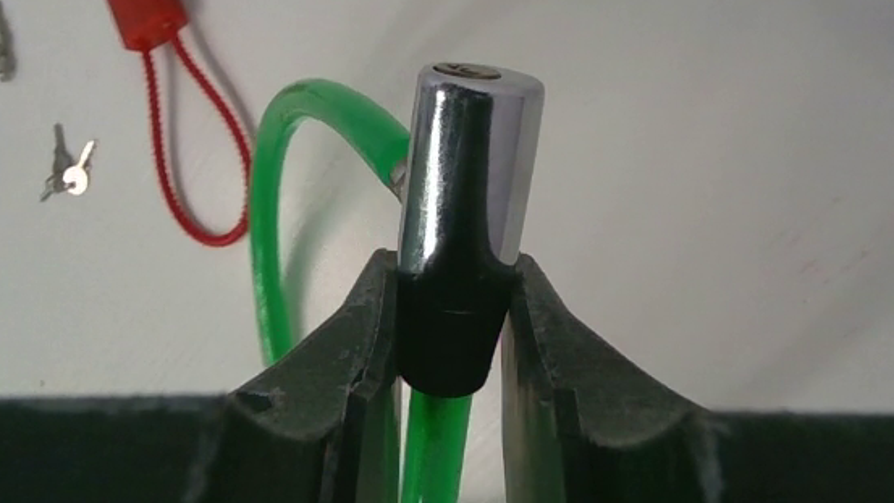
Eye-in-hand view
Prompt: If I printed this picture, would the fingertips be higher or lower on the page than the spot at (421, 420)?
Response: higher

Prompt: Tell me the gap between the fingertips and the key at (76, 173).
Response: 32.4 cm

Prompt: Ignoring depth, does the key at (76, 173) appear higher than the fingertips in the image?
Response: yes

